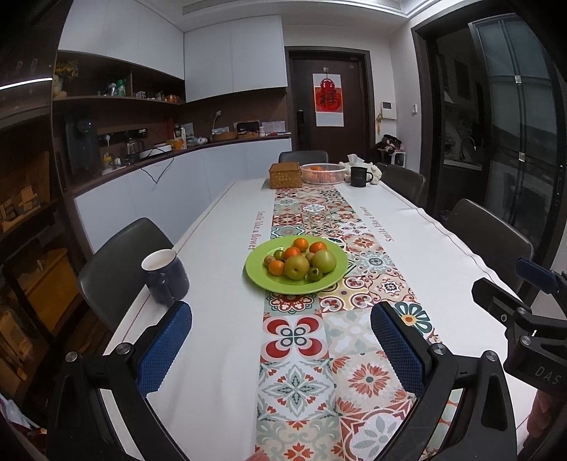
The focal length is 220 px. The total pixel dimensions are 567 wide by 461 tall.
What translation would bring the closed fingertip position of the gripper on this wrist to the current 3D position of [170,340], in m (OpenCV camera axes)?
(-0.050, 0.010, -0.048)

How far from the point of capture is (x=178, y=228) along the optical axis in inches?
57.93

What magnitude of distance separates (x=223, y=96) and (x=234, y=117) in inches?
11.30

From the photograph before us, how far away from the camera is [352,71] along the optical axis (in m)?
1.891

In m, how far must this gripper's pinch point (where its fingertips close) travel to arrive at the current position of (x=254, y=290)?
0.299

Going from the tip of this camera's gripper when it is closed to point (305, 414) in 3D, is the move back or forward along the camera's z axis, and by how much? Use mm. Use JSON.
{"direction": "forward", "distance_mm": 71}

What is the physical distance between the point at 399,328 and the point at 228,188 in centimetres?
117.6

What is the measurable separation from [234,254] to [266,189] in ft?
1.969

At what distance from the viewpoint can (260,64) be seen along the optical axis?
5.041 ft

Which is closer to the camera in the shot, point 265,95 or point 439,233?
point 439,233

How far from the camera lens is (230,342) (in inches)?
12.25

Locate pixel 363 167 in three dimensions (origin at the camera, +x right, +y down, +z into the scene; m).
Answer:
(0.422, -0.374, 1.013)

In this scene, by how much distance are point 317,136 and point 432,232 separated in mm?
2109

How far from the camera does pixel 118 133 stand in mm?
1161

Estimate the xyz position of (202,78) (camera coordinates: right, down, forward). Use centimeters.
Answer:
(-76.9, -158.5, 158.7)

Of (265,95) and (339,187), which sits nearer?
(339,187)

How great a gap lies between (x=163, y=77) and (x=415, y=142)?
8.082 feet

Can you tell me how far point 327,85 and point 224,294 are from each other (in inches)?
100.79

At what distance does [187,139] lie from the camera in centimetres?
206.6

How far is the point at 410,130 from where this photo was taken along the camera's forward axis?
1.741 m

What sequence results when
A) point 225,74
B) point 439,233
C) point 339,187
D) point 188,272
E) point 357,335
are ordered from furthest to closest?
point 225,74
point 339,187
point 439,233
point 188,272
point 357,335

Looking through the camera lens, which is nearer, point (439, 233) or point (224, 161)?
point (439, 233)

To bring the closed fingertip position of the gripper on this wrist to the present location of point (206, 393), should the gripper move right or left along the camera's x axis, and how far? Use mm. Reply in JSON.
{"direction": "left", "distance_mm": 100}

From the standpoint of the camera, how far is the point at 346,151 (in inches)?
93.83

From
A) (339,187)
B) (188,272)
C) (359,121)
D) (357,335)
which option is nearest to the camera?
(357,335)

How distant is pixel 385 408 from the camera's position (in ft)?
0.619

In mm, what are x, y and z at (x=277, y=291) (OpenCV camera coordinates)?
(-7, 89, 383)
